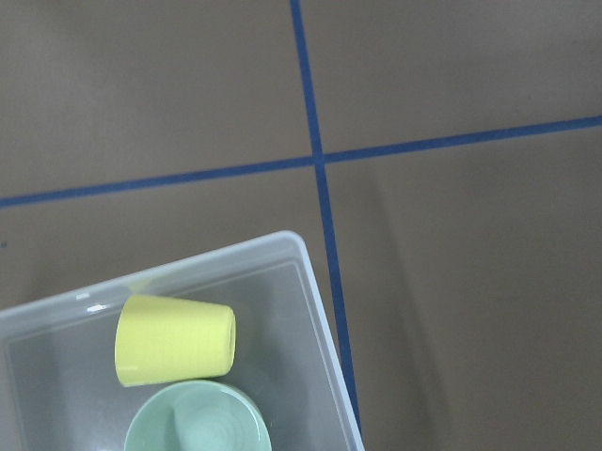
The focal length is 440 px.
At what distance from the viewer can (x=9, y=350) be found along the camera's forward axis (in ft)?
1.36

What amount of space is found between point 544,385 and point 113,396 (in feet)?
1.26

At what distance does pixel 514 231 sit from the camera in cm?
39.4

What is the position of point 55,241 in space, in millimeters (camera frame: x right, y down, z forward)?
(-239, 13, 423)

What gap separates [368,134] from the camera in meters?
0.41

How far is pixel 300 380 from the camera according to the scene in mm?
392

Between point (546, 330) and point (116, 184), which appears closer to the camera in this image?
point (546, 330)

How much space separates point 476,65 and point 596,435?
0.35 m

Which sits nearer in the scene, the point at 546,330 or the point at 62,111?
the point at 546,330

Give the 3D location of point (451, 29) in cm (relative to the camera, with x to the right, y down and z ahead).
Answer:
(14.5, -19.2, 42.3)

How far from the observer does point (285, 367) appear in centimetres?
39.4

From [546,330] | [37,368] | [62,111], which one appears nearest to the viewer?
[546,330]

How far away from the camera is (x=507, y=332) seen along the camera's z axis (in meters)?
0.39

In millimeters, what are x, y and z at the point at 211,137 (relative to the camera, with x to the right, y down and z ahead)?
(-88, -88, 425)

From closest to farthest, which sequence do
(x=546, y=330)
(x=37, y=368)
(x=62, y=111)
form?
(x=546, y=330) < (x=37, y=368) < (x=62, y=111)

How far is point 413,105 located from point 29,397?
0.45m

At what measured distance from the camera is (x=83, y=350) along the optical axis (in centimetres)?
40.8

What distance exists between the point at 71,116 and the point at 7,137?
69 mm

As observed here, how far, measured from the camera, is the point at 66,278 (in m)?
0.42

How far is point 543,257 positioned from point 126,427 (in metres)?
0.41

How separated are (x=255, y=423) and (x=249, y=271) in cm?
13.3

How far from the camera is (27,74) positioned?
0.45 metres

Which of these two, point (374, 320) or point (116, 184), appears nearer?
point (374, 320)
